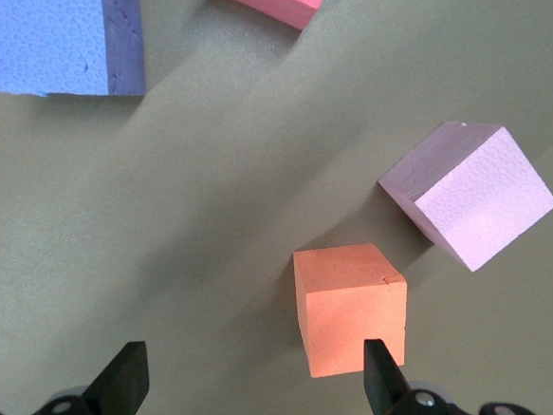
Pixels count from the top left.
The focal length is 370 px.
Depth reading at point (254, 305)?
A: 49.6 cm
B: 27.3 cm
B: 27.3 cm
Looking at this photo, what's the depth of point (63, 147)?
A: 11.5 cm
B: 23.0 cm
B: 23.0 cm
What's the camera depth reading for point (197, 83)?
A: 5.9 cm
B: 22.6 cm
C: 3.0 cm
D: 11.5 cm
B: 22.6 cm
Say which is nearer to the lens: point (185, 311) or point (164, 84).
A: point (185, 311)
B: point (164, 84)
B: point (164, 84)
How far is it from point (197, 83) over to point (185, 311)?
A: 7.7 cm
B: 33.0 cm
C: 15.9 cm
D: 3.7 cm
C: 15.9 cm
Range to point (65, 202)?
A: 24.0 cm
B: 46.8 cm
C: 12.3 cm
A: 24.0 cm
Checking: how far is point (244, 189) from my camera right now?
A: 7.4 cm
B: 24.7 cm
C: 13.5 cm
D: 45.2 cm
B: 24.7 cm
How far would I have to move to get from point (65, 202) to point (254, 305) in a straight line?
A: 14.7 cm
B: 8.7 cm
A: 14.7 cm
